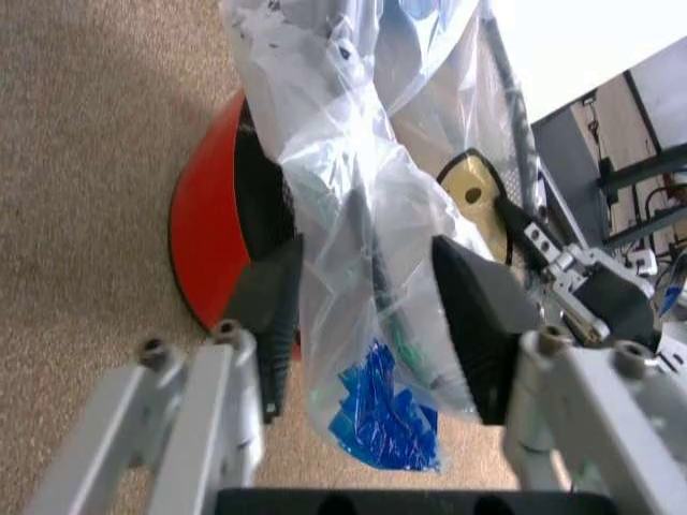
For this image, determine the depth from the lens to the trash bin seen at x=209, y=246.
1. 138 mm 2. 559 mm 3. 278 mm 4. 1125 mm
3. 278 mm
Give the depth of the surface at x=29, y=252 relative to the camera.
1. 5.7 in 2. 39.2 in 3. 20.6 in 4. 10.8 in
4. 10.8 in
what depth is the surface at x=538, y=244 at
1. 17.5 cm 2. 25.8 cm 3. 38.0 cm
2. 25.8 cm
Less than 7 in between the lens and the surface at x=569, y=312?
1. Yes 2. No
2. No
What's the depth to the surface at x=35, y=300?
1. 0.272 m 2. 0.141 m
1. 0.272 m
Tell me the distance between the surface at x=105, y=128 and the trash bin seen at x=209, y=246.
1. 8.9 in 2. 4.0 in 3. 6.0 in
3. 6.0 in
